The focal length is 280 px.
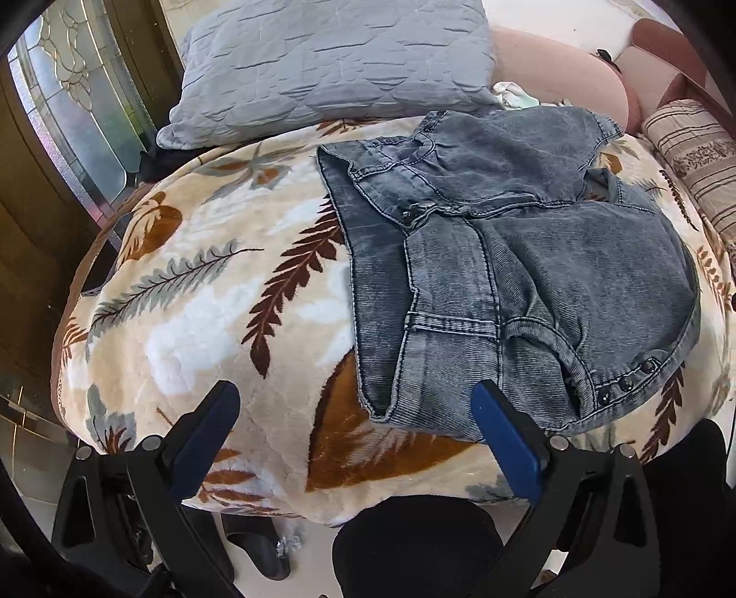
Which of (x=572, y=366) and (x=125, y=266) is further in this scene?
(x=125, y=266)

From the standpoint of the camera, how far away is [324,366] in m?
0.189

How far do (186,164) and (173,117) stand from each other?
10.3cm

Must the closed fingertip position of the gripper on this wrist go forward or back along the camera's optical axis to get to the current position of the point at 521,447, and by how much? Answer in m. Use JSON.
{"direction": "back", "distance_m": 0.066}

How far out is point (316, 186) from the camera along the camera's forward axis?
12.29 inches

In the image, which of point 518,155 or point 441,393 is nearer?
point 441,393

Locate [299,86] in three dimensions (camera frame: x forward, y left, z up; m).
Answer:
(0.345, 0.087, 0.338)

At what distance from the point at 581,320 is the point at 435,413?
5.07 inches

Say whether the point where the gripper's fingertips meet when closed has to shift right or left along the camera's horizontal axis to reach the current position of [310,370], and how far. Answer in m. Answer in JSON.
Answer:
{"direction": "left", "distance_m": 0.030}

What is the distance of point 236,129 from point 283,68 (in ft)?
0.427

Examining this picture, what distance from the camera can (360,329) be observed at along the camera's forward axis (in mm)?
193

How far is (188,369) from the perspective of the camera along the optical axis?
0.201 metres

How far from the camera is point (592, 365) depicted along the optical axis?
0.142m

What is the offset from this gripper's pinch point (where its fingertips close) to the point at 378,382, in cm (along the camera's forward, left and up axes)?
(3.3, -1.4, -1.4)

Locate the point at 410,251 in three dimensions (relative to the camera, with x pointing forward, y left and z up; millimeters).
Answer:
(209, -42, 37)

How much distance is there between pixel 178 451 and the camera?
6.1 centimetres

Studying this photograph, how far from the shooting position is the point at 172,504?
1.69 inches

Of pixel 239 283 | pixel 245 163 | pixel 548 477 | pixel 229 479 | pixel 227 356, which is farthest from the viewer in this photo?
pixel 245 163

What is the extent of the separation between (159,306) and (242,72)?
398mm

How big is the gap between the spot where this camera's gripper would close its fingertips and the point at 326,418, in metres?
0.061

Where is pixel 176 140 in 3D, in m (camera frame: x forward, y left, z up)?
(0.387, 0.331, 0.299)

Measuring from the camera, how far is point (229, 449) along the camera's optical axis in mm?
170

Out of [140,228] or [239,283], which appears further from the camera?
[140,228]

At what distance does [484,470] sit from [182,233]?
0.394 m

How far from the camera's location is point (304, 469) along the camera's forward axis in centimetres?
16.3

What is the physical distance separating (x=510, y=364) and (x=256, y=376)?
17.5 cm

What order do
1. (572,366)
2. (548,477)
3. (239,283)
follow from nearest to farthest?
(548,477), (572,366), (239,283)
